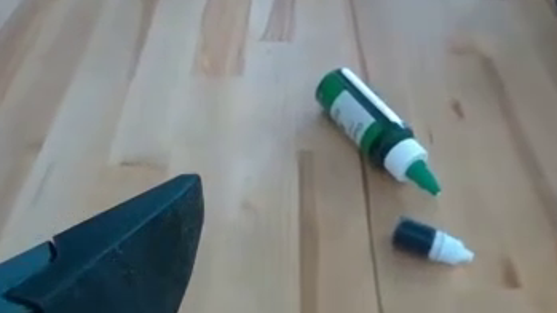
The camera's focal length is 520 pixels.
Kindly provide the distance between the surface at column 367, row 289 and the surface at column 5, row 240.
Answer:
approximately 8.4 inches
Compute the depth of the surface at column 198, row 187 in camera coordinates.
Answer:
approximately 4.3 inches
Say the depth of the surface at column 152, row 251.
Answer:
approximately 3.4 inches
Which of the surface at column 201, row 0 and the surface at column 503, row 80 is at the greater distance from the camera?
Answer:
the surface at column 201, row 0
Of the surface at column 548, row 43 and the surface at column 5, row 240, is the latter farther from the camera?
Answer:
no
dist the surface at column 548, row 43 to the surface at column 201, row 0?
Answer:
approximately 13.1 inches
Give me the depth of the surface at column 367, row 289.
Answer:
approximately 11.9 inches
